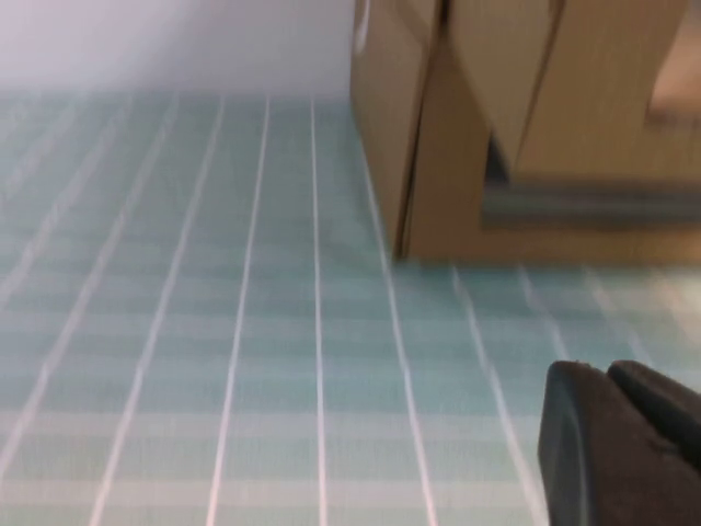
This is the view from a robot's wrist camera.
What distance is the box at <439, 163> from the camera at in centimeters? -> About 41.3 centimeters.
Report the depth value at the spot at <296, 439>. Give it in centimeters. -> About 32.0 centimeters.
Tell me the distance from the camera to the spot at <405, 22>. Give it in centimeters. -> About 42.7 centimeters.
